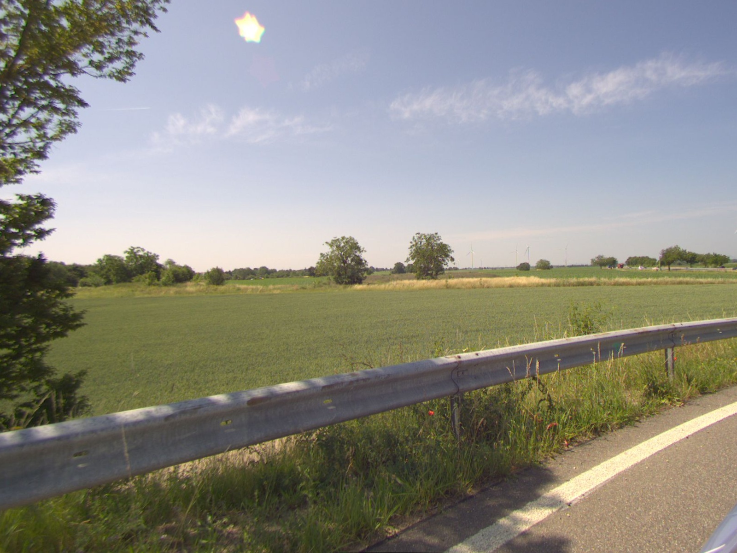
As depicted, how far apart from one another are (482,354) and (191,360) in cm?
1285

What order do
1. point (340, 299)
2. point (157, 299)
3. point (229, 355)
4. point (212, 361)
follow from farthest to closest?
point (157, 299) > point (340, 299) > point (229, 355) > point (212, 361)

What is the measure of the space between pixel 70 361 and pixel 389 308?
25.6 metres

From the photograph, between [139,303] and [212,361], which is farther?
[139,303]

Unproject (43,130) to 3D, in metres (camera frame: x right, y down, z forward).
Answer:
(-4.43, -1.93, 6.45)

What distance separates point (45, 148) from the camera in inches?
251

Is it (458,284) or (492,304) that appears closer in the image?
(492,304)

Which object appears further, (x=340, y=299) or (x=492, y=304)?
(x=340, y=299)

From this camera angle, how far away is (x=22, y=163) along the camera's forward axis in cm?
618

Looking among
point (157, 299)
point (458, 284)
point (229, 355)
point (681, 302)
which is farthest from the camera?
point (458, 284)

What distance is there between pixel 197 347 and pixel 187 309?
2577 cm

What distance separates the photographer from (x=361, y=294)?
60796 mm

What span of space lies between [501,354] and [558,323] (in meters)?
11.9

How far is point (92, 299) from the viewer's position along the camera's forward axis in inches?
2810

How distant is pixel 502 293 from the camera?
53.6 meters

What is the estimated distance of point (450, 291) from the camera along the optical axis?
197 feet

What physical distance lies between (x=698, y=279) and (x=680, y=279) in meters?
2.78

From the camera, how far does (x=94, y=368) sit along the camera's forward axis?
66.1 feet

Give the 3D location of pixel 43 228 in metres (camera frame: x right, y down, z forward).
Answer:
(-4.43, -0.63, 6.45)

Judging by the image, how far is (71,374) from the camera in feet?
63.0

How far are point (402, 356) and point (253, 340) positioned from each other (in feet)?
34.5

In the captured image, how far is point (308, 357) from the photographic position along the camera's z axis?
20611mm

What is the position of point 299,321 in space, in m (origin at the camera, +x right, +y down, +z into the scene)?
(-5.23, 3.28, 35.06)
